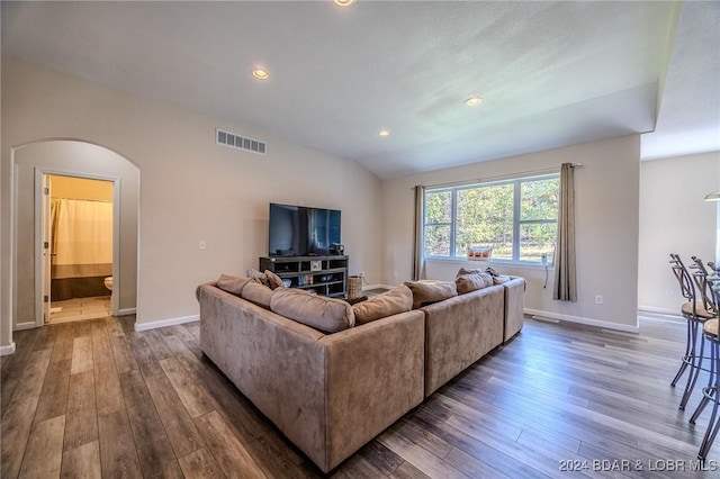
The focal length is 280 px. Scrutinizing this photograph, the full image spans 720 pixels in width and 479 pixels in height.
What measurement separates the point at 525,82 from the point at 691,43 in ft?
3.69

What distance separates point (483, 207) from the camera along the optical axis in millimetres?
5164

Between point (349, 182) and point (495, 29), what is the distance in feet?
13.1

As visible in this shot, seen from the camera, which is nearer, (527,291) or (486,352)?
(486,352)

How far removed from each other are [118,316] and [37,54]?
3237 millimetres

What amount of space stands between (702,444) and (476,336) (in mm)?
1342

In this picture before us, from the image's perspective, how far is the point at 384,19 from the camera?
2109 millimetres

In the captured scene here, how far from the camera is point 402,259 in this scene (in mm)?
6254

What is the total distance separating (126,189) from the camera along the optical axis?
4.15 meters

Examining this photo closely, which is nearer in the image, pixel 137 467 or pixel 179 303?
pixel 137 467

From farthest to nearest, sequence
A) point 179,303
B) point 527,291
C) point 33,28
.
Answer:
point 527,291 > point 179,303 > point 33,28

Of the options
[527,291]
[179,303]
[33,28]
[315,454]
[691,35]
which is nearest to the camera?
[315,454]

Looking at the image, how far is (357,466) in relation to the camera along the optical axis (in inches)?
57.9

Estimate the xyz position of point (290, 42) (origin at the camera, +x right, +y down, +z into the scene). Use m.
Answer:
(-0.59, -1.69, 2.37)

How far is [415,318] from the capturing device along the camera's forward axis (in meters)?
1.89

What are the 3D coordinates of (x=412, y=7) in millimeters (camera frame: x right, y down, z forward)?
(376, -1668, 1991)

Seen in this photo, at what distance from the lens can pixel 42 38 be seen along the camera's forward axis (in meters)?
2.45

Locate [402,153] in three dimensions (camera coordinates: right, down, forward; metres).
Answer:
(0.81, -1.66, 5.34)

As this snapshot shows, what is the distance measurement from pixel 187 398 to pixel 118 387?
64 centimetres

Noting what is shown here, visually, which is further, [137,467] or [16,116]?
[16,116]

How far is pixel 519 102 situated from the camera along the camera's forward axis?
3318 mm

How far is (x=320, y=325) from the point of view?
1.55 metres

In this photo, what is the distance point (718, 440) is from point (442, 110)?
364 cm
